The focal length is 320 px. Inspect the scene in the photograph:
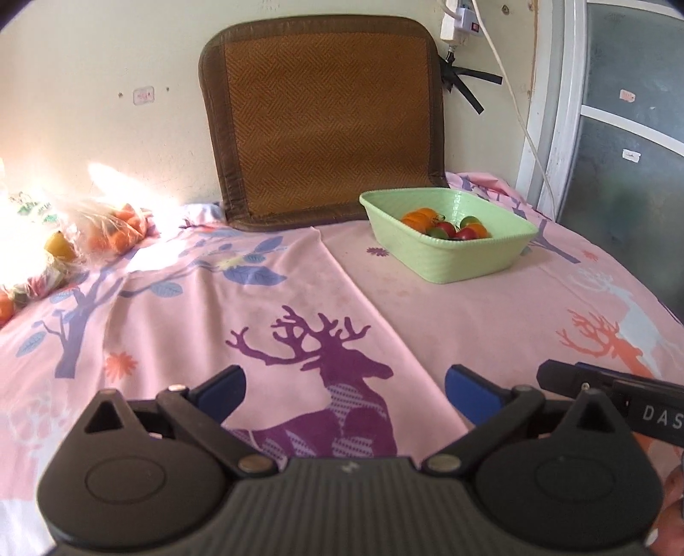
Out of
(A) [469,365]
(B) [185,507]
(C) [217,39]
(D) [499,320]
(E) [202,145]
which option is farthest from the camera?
(E) [202,145]

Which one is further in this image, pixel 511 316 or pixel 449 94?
pixel 449 94

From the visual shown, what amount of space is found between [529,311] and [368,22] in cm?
47.1

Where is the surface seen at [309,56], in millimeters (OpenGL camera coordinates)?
(-59, 349, -369)

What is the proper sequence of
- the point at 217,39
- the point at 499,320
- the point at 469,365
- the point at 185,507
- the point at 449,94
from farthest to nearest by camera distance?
the point at 449,94, the point at 217,39, the point at 499,320, the point at 469,365, the point at 185,507

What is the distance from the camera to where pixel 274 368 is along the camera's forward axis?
21.3cm

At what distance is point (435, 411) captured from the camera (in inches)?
7.38

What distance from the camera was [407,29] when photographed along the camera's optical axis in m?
0.38

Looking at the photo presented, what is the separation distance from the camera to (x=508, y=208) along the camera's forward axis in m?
0.51

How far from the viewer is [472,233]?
1.142 feet

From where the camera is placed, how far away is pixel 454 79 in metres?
0.47

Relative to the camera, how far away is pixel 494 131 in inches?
22.24

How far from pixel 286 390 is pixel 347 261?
17.7 cm

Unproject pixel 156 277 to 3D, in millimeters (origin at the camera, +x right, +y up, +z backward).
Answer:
(-211, 18, -302)

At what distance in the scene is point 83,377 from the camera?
18.1 centimetres

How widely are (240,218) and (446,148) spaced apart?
406mm

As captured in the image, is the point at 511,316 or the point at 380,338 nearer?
the point at 380,338

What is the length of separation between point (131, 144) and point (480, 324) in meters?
0.52

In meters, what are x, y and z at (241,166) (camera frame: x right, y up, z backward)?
(-0.165, 0.196, -0.440)

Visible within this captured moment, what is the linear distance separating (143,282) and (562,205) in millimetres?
771

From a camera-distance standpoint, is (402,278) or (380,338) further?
(402,278)

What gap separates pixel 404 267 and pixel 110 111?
48.1cm

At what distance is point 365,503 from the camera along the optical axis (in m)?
0.05
